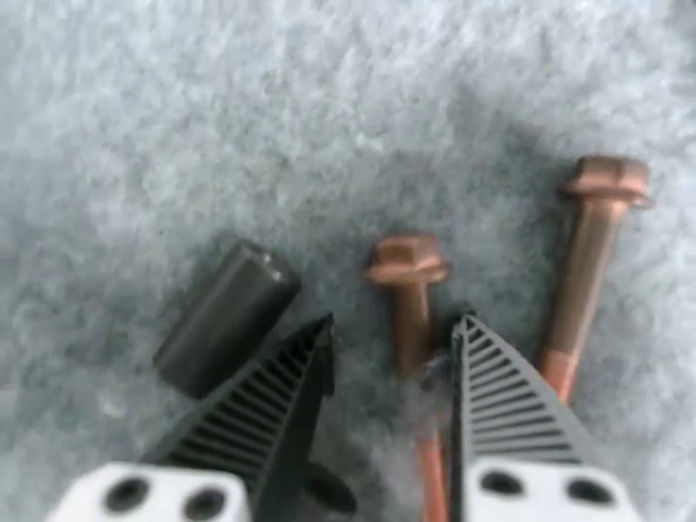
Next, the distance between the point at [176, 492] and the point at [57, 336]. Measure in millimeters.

62mm

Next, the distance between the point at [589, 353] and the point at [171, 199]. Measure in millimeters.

107mm

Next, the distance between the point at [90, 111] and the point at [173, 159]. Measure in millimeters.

21mm

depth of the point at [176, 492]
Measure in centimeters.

7cm

